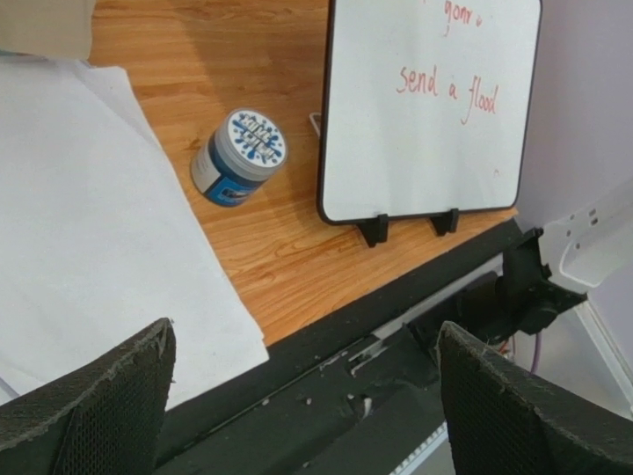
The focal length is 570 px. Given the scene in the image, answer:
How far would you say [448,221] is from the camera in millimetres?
717

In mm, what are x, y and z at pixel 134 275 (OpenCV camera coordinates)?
(-139, 29, 430)

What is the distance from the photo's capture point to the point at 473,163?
2.411ft

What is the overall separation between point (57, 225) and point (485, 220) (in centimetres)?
59.9

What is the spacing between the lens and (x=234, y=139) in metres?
0.49

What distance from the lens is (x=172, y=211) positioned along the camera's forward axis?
485 millimetres

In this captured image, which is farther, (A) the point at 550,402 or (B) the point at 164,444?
(B) the point at 164,444

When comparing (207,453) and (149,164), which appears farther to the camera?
(149,164)

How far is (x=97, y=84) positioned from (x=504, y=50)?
0.51m

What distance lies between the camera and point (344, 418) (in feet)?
1.68

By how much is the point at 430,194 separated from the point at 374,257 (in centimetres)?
10.8

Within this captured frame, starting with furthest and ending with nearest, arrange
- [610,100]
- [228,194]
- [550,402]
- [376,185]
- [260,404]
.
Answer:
[610,100] → [376,185] → [228,194] → [260,404] → [550,402]

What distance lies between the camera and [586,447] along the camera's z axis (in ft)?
0.23

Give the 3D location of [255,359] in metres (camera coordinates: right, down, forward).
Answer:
(-0.050, 0.099, 0.462)

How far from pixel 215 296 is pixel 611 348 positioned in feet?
2.21

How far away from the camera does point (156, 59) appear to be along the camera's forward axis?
0.57 metres

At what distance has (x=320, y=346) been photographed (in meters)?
0.54

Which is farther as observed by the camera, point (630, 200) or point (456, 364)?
point (630, 200)

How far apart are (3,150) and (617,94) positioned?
0.77 m

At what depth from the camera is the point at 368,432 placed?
52.1cm

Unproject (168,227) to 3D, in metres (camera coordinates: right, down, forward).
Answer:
(-0.124, -0.008, 0.474)

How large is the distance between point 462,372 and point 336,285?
467 millimetres

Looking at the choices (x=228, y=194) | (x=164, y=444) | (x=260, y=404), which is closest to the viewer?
(x=164, y=444)
